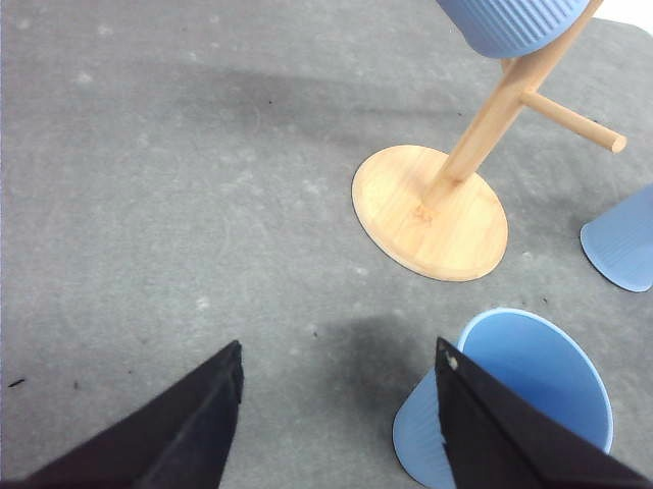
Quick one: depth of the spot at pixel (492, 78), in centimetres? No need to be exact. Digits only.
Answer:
62
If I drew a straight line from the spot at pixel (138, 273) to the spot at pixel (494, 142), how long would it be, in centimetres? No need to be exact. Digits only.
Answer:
28
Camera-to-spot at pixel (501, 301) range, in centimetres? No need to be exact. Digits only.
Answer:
40
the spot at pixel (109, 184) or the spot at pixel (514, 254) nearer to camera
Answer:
spot at pixel (109, 184)
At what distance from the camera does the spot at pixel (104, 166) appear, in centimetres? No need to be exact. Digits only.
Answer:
36
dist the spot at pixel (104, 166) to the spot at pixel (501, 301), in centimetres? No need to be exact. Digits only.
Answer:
34
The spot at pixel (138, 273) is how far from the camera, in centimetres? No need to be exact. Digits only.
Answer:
32
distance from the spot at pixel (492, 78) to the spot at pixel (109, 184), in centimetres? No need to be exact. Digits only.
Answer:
50
